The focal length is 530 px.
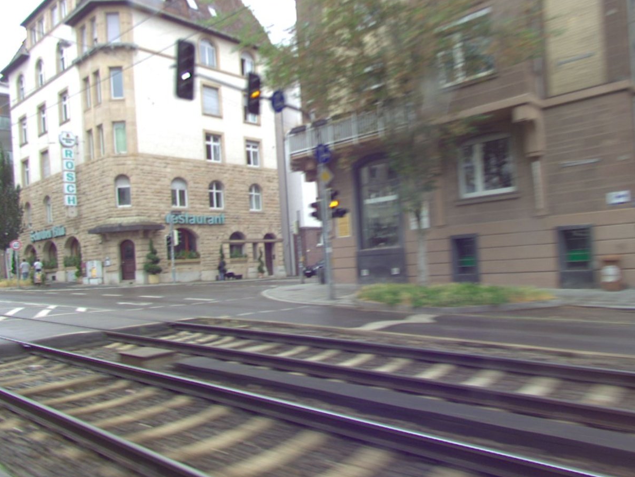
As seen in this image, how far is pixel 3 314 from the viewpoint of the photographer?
10965 millimetres

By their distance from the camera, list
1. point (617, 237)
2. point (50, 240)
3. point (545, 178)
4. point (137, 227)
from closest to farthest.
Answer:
point (617, 237) < point (545, 178) < point (137, 227) < point (50, 240)

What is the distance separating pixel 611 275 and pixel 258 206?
95.0 feet

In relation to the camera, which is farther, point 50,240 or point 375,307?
point 50,240

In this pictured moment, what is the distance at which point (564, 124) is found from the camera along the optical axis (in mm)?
14956

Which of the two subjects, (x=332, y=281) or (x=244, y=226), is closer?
(x=332, y=281)

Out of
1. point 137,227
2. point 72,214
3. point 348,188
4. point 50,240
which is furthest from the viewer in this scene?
point 50,240

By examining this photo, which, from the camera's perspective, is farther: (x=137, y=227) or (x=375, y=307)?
(x=137, y=227)

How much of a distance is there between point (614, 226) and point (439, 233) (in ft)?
16.6

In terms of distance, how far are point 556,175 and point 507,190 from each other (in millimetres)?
1422

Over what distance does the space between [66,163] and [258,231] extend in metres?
13.7

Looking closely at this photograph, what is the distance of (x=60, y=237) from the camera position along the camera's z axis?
122ft

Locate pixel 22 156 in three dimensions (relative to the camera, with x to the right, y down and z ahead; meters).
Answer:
(-23.54, -6.29, 41.78)

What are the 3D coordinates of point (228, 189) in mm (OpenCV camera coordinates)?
(-6354, -3375, 37901)

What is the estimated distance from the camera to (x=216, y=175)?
3988cm

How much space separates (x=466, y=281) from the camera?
12.6m

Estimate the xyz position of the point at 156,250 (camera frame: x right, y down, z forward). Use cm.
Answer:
(-981, 73, 3206)

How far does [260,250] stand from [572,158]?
2700cm

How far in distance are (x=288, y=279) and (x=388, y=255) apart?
12.9 feet

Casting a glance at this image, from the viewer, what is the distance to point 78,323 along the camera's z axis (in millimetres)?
9883

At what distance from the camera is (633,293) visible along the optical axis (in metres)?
11.8

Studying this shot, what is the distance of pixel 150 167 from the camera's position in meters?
33.3

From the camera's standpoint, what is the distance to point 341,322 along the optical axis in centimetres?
908
